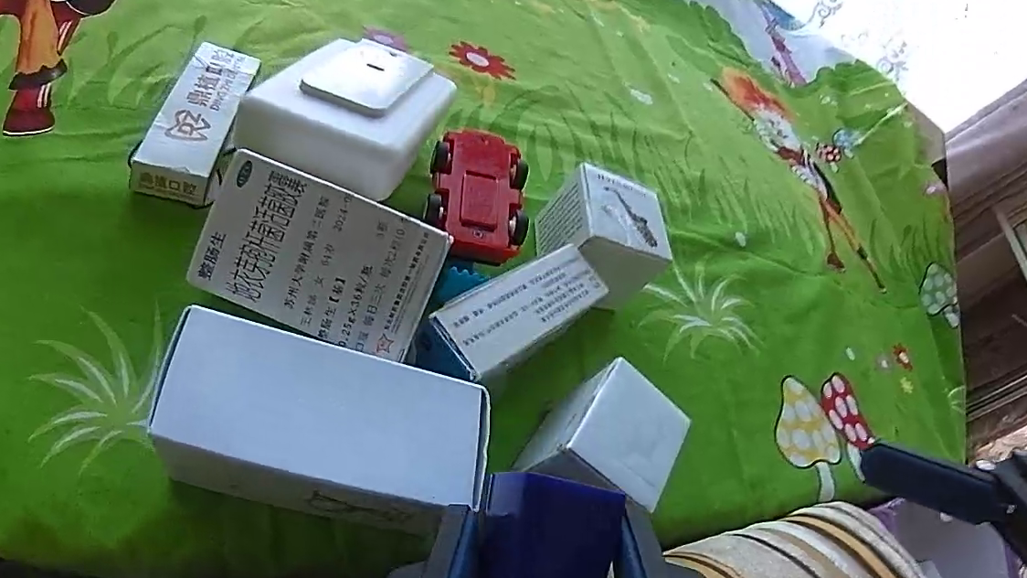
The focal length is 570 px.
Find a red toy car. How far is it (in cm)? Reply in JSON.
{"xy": [481, 189], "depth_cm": 20.0}
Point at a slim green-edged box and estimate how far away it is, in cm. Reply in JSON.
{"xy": [192, 125], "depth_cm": 16.0}
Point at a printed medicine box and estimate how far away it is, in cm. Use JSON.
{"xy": [320, 258], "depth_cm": 14.2}
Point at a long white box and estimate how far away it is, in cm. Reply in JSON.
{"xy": [320, 422], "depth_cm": 12.5}
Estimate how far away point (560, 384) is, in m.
0.220
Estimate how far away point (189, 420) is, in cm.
11.0
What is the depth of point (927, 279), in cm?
47.3
